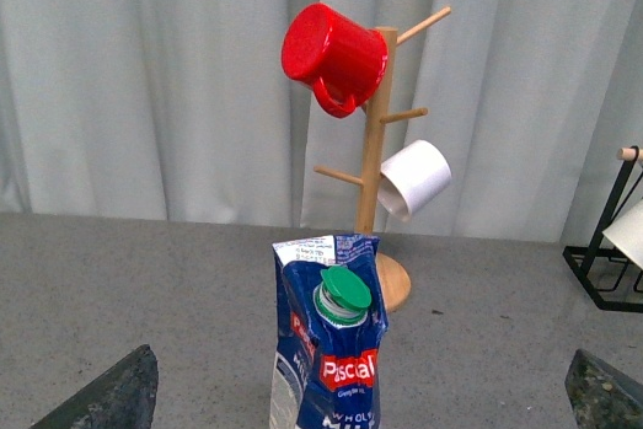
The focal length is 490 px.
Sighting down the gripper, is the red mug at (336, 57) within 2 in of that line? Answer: yep
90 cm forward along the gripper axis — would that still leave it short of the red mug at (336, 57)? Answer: nope
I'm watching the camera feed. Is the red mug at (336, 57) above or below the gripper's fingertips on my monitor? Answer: above
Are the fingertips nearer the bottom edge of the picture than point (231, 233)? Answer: yep
